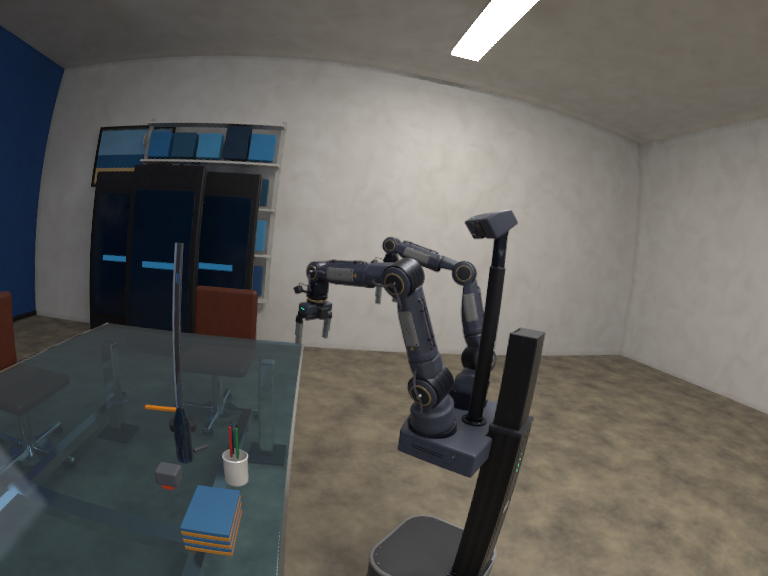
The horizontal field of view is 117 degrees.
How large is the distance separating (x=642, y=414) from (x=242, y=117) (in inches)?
251.38

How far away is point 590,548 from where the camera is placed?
1.523 meters

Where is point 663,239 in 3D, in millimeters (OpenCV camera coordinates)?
(4984, -865, 5382)

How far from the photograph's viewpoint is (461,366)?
5.014 meters

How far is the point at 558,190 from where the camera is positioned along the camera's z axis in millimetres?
5635

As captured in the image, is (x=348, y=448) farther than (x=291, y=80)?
No

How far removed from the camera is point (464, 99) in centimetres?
518.6

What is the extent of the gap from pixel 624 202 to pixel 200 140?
7144 millimetres

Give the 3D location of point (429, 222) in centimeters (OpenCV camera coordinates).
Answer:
(65.4, -94.2, 532.5)

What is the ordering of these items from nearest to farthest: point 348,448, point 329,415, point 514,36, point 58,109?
point 348,448
point 329,415
point 514,36
point 58,109

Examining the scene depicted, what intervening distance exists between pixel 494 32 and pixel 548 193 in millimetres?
2929

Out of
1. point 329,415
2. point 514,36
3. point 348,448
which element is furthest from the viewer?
point 514,36

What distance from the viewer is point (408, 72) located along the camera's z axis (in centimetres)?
497.2

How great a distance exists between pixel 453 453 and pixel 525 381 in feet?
0.997

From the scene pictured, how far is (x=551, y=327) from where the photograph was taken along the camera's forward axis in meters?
5.907

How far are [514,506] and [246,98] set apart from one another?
5601 mm

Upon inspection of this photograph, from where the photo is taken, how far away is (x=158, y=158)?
4.447 meters

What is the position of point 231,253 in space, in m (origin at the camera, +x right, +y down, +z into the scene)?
(-1.840, -0.416, 4.273)

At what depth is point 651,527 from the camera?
1593 mm

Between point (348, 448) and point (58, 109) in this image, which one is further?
point (58, 109)

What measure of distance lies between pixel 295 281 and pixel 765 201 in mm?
6978

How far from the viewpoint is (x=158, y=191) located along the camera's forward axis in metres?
3.653

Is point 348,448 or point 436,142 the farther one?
point 436,142
